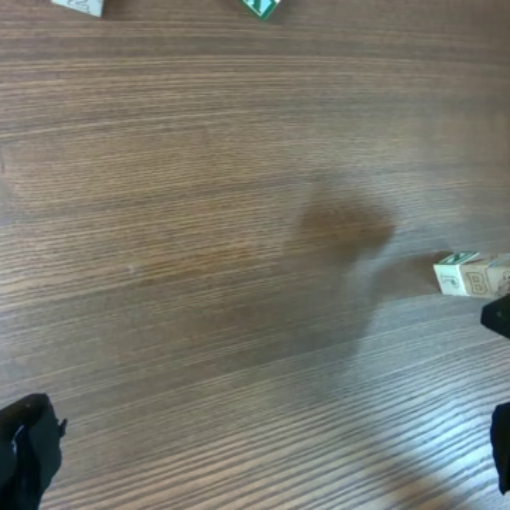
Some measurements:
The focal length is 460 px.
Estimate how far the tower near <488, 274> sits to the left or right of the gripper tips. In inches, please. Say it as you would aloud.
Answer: six inches to the right
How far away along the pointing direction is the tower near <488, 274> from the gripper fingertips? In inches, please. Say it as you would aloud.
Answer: ten inches
